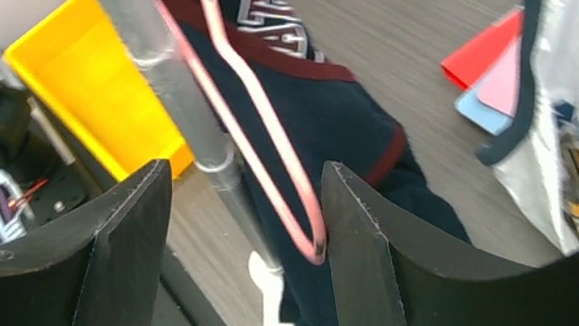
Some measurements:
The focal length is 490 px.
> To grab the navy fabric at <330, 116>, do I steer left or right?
Right.
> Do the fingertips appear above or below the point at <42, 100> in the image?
Below.
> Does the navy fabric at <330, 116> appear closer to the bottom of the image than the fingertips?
No.
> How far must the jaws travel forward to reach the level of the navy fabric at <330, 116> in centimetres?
16cm.
